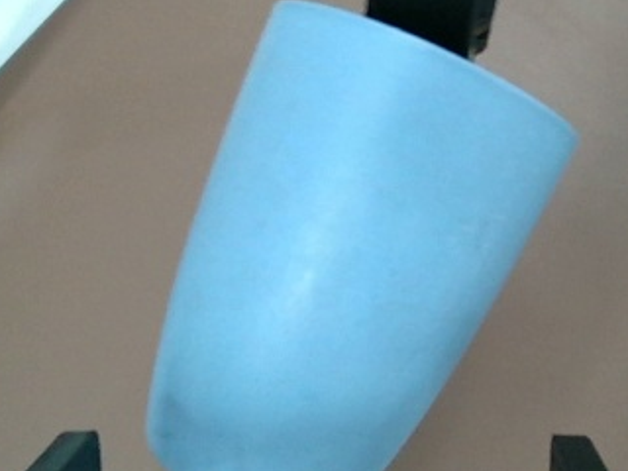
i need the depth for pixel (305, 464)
0.172 m
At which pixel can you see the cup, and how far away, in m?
(356, 285), 0.165 m
